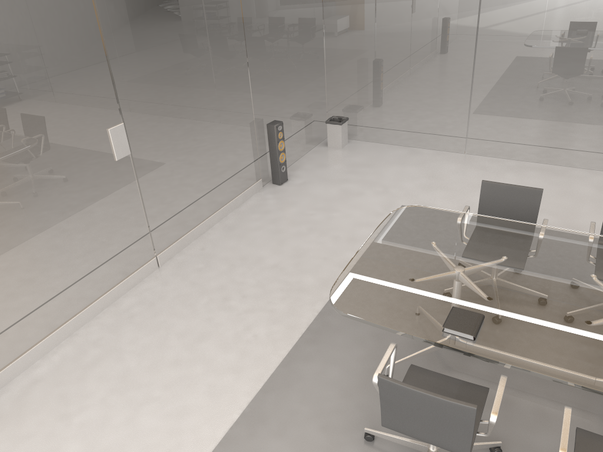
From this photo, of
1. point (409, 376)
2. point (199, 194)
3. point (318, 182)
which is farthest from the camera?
point (318, 182)

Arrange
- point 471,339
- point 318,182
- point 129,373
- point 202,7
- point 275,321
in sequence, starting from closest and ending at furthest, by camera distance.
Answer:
point 471,339 → point 129,373 → point 275,321 → point 202,7 → point 318,182

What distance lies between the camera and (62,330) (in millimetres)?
3792

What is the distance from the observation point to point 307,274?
14.3ft

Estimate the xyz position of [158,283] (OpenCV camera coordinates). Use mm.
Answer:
(-1195, 485, 4369)

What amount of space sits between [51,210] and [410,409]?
2.66 m

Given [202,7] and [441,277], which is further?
[202,7]

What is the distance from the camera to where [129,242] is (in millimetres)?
4228

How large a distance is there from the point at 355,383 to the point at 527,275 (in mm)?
1220

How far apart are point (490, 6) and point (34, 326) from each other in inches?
205

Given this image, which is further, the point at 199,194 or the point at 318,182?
the point at 318,182

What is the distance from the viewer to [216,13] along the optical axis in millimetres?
4627

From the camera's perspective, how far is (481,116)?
6040 millimetres

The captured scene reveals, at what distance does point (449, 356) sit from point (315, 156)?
3.69 meters

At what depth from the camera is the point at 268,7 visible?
17.5ft

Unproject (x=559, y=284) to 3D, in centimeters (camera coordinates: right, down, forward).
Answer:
(141, 32, 286)

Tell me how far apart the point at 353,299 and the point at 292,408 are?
82 centimetres

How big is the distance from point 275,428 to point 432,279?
4.10 ft

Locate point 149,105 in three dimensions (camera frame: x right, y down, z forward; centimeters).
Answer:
(-120, -96, 413)

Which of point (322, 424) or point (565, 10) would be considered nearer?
point (322, 424)

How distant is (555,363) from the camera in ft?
7.76

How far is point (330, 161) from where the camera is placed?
21.0 ft

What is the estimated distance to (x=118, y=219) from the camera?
13.3 ft
